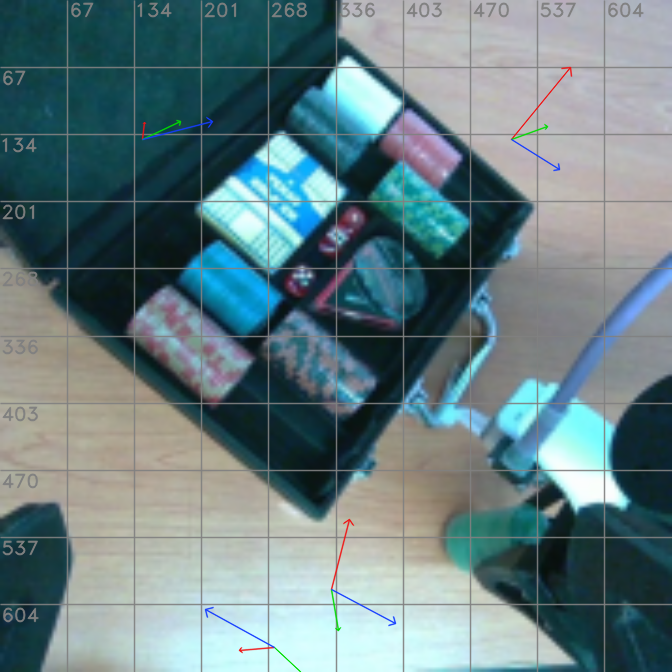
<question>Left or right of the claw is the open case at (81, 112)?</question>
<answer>left</answer>
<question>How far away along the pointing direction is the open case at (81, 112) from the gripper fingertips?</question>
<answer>roughly 22.2 cm</answer>
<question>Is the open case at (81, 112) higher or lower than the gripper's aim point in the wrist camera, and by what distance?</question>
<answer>up: 6.0 cm</answer>
